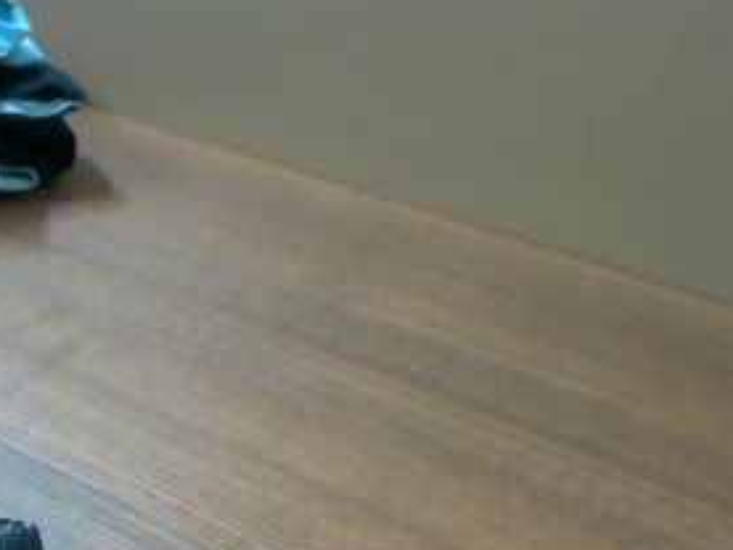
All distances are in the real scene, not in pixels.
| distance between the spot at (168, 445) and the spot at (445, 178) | 13.6 inches |
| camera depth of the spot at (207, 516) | 14.4 inches |
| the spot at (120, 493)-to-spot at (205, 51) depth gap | 14.6 inches |
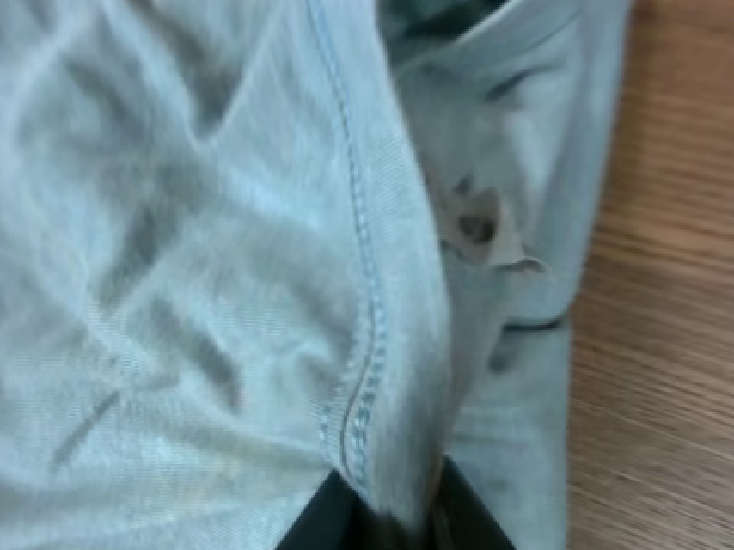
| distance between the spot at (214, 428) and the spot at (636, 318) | 4.4 inches |
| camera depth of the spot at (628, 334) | 5.1 inches |
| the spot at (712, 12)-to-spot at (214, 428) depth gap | 1.5 inches |
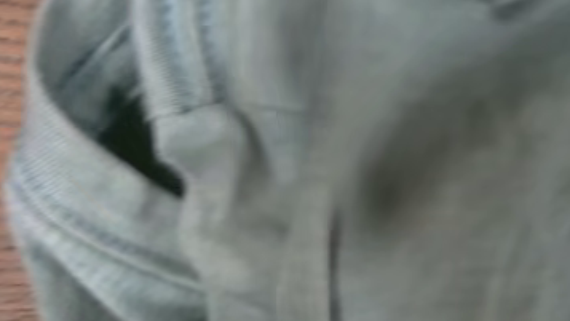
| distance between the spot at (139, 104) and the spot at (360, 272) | 2.0 inches |
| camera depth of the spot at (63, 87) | 3.5 inches |
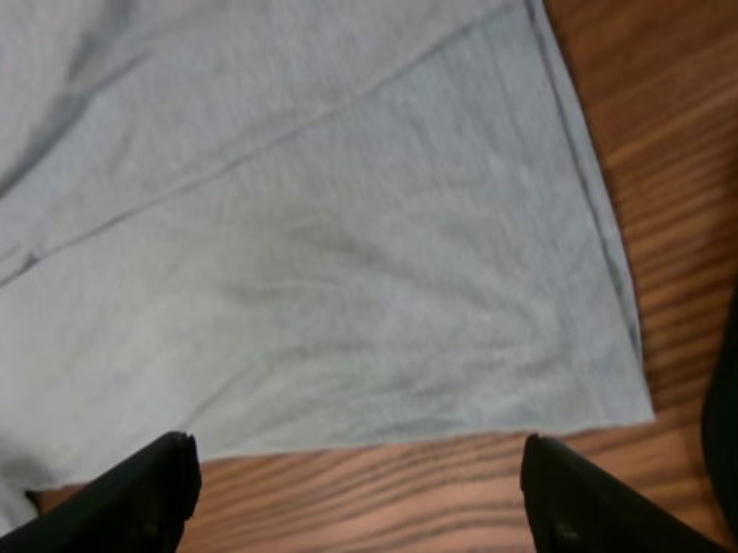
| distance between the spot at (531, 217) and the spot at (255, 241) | 5.0 inches |
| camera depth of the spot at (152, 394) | 11.8 inches |
